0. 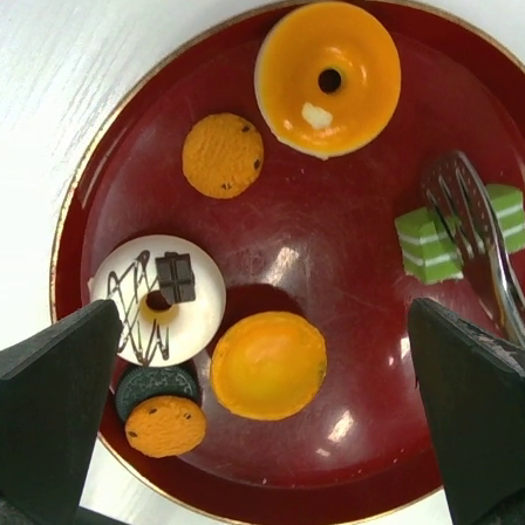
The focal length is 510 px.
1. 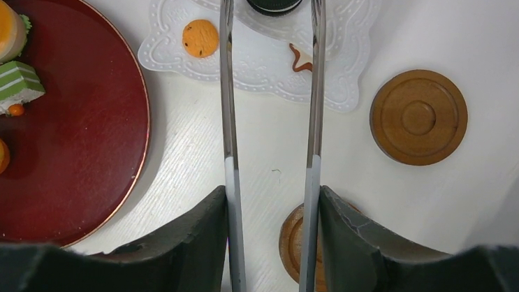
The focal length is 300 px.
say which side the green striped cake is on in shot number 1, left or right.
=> left
